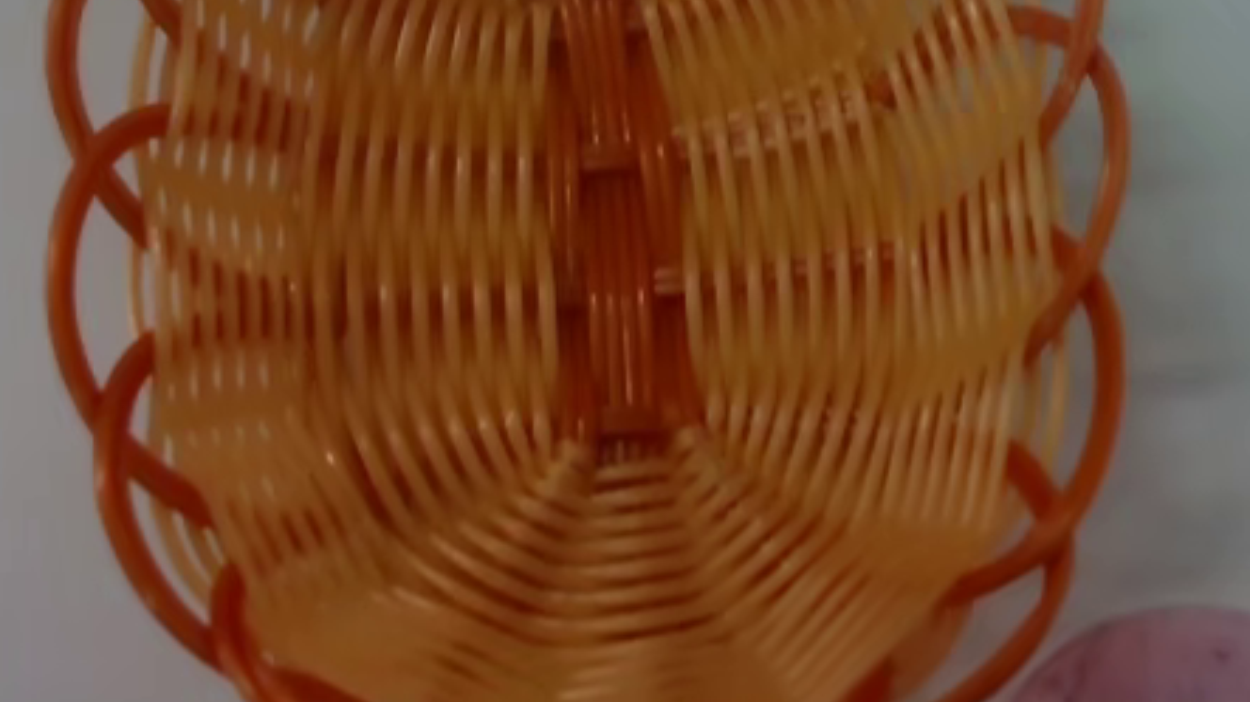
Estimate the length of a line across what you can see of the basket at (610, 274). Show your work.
Physical size ≈ 12.5 cm
Opposite edges: (74, 167), (1124, 167)
Size in the image = 1124 - 74 = 1050 px
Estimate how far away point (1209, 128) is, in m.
0.262
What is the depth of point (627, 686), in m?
0.194
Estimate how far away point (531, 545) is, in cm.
20.9
